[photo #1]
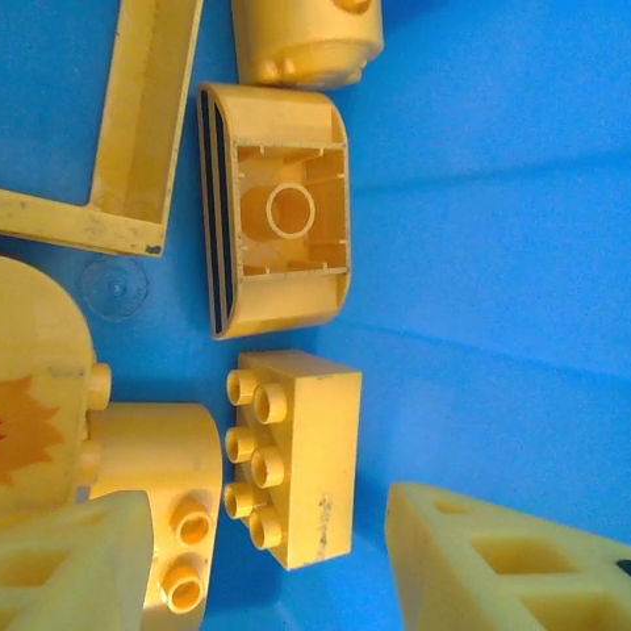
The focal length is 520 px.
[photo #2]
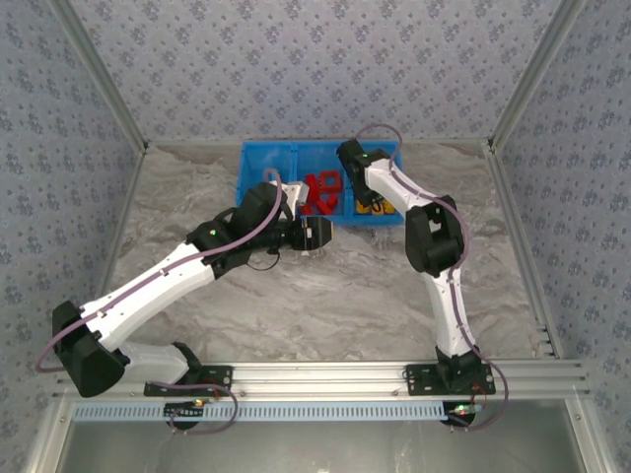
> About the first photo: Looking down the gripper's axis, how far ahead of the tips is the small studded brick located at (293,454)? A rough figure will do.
1 inch
